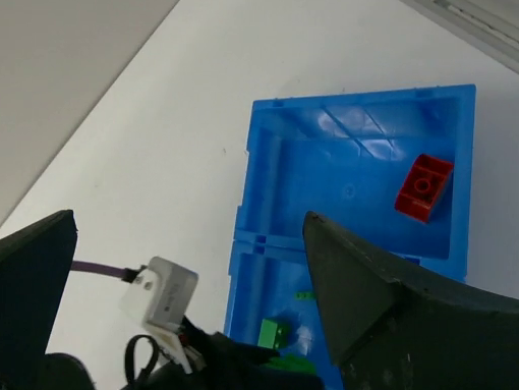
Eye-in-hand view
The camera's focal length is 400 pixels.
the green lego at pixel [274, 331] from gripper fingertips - 346mm.
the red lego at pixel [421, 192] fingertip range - 324mm.
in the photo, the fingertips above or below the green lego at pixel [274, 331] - Above.
